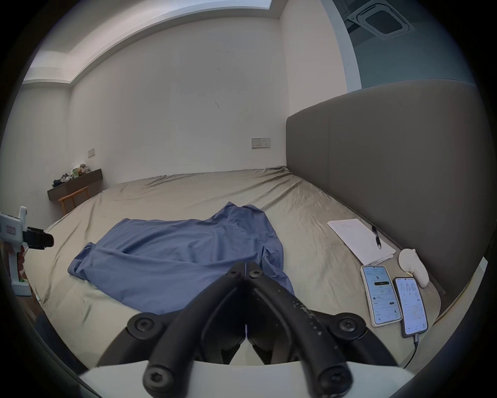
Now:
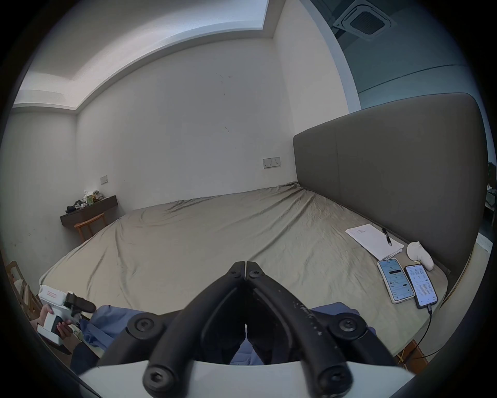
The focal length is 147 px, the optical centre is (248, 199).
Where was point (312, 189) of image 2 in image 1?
[299, 175]
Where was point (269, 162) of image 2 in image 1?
[257, 142]
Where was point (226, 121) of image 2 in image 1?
[217, 96]
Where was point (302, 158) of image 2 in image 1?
[293, 141]
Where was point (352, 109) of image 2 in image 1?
[351, 90]
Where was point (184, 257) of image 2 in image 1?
[145, 232]
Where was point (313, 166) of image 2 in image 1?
[303, 150]
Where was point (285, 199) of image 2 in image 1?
[268, 181]
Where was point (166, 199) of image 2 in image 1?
[149, 174]
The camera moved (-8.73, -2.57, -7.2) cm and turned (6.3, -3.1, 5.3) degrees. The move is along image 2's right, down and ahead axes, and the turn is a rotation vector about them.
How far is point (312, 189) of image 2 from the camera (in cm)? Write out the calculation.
In image 1: (299, 175)
Lens distortion: small
With the camera's turn undone = (299, 175) rotated by (-6.3, 3.1, -5.3) degrees = (306, 186)
Parallax in x = 306 − 312 = -6 px, too small to triangulate
Depth ≈ 112.7 cm
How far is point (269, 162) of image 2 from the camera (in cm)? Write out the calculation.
In image 1: (257, 142)
Lens distortion: small
With the camera's turn undone = (257, 142) rotated by (-6.3, 3.1, -5.3) degrees = (260, 159)
Parallax in x = 260 − 269 = -9 px, too small to triangulate
Depth ≈ 143.8 cm
